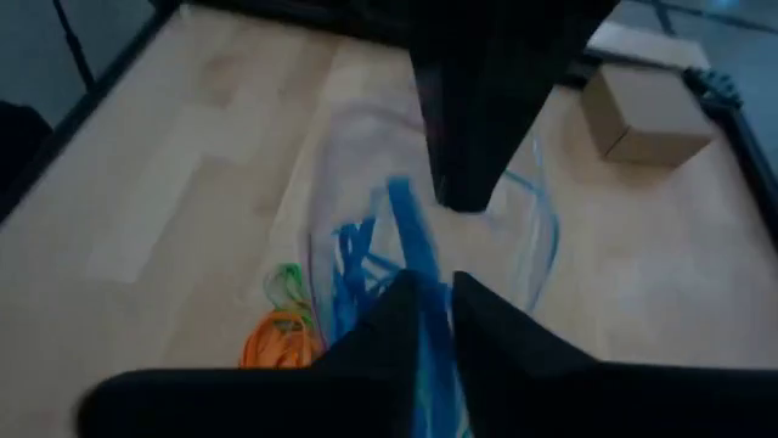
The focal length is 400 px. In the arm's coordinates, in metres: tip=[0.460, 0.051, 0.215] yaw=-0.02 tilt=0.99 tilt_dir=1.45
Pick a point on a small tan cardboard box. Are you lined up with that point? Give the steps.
Small tan cardboard box: pixel (649, 127)
Going straight down, the gripper lands at: (362, 419)
Gap right in the image ≈ 0.289 m
Gap up in the image ≈ 0.280 m
Image right, in the arm's axes = (cos(yaw), sin(yaw)) = (cos(-0.02), sin(-0.02)) = (1.000, -0.020)
Image up, in the arm's axes = (-sin(yaw), cos(yaw)) = (0.020, 1.000)
Move = gap right × image right + gap up × image up = 0.289 × (1.000, -0.020) + 0.280 × (0.020, 1.000) = (0.295, 0.274) m
Goal = tip + move = (0.460, 0.051) + (0.295, 0.274) = (0.755, 0.325) m
Length of the move = √(0.295² + 0.274²) = 0.403 m
Lined up (within 0.02 m)? 0.403 ≥ 0.02, so no
